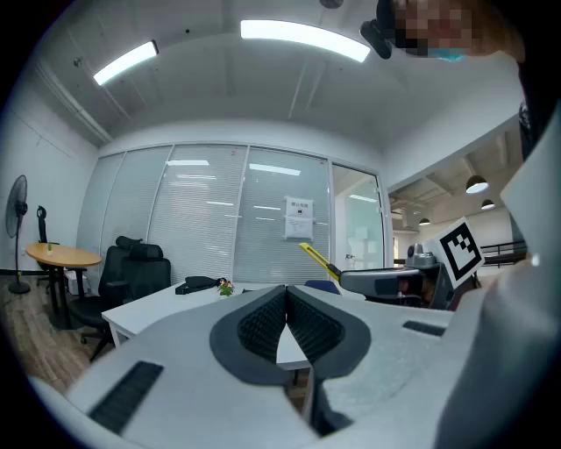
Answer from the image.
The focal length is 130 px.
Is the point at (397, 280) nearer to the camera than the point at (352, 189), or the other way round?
point at (397, 280)
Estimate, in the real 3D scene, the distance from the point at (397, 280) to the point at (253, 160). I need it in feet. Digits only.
5.5
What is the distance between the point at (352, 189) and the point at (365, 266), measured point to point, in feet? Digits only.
3.4
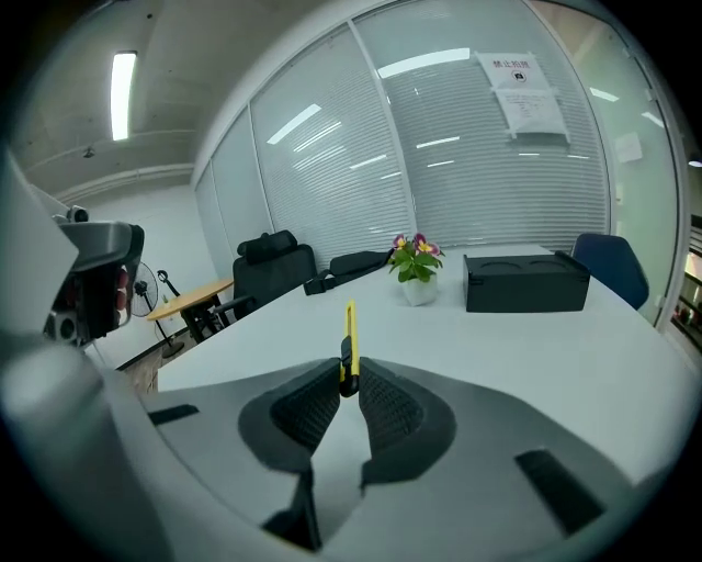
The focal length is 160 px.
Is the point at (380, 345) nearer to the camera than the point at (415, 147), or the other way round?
point at (380, 345)
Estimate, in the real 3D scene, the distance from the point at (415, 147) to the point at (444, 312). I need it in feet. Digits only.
2.5
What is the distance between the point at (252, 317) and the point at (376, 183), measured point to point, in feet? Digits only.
2.7
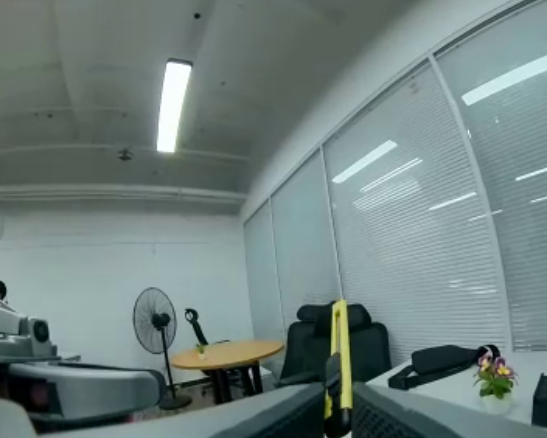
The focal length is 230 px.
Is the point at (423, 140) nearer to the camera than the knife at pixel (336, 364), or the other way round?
knife at pixel (336, 364)
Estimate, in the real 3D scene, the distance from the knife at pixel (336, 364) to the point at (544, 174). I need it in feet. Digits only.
3.7
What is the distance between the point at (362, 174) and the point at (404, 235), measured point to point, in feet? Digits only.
1.8
